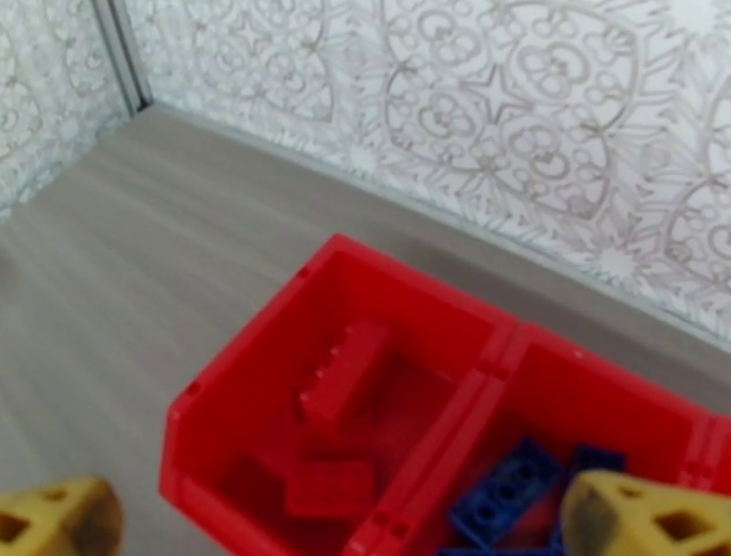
less depth (point [564, 356] vs point [29, 20]) ... point [564, 356]
camera depth of point [425, 29] ... 341 mm
point [173, 49] distance from point [564, 356] ... 523 mm
point [155, 456] z distance from camera ... 304 mm
point [714, 322]-point [624, 53] closer to camera ... point [624, 53]
point [173, 49] camera depth ... 530 mm
